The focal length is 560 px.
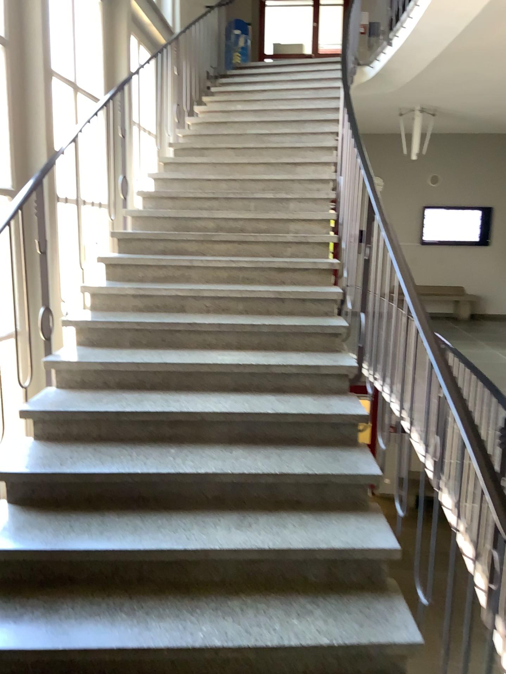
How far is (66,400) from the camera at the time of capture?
2.69 meters

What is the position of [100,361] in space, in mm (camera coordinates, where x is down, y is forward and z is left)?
(166, 3010, 812)

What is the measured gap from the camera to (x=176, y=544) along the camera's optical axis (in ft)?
6.81

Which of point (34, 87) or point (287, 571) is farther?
point (34, 87)

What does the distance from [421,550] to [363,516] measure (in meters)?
0.44

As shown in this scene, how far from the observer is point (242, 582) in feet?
6.88

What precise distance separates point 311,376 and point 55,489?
4.40ft

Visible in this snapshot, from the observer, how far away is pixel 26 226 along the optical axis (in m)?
3.42

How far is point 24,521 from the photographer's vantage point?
7.27ft

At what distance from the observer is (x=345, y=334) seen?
3242mm

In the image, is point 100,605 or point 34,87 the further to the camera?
point 34,87

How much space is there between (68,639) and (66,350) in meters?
1.61

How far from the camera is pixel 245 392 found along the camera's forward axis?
2.81 metres

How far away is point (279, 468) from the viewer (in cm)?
233

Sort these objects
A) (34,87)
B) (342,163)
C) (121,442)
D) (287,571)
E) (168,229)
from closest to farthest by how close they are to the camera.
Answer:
(287,571) → (121,442) → (34,87) → (342,163) → (168,229)

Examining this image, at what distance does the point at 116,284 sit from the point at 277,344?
118 centimetres

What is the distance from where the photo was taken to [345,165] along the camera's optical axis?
3.71m

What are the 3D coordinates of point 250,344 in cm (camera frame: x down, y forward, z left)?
(9, 315, 1)

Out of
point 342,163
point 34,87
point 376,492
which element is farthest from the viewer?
point 342,163

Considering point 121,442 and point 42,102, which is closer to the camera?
point 121,442

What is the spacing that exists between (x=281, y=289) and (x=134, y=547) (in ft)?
6.33

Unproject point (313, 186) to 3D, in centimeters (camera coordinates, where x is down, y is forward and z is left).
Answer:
(-117, 463, -51)

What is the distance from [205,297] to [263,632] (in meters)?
2.09
